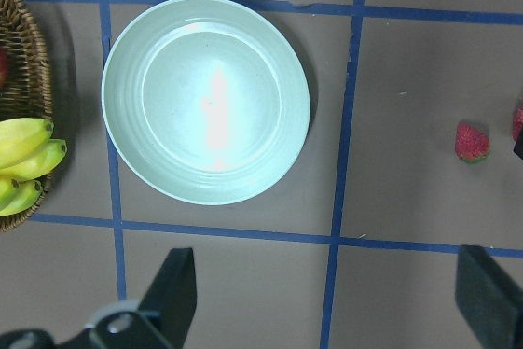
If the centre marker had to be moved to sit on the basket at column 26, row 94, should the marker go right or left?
left
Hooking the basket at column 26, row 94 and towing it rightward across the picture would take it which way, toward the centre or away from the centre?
toward the centre
